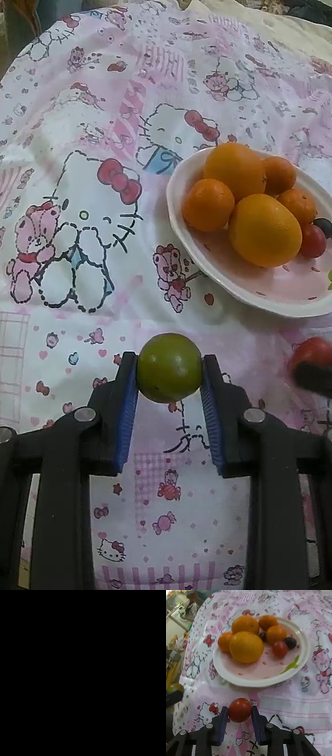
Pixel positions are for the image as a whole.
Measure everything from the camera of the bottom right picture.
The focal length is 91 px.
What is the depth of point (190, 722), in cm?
17.0
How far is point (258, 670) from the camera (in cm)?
15.8
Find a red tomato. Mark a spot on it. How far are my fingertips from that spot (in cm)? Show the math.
Where the fingertips would meet: at (240, 711), depth ≈ 12.9 cm
Red tomato: at (239, 710), depth ≈ 11.3 cm
Forward = object depth - fingertip depth = 11.3 - 12.9 = -1.6 cm
Right of the fingertips ≈ -0.1 cm
Down from the fingertips ≈ -0.6 cm
Straight-line distance = sqrt(forward^2 + right^2 + down^2) = sqrt((-1.6)^2 + (-0.1)^2 + (-0.6)^2) = 1.7 cm
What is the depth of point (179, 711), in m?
0.188
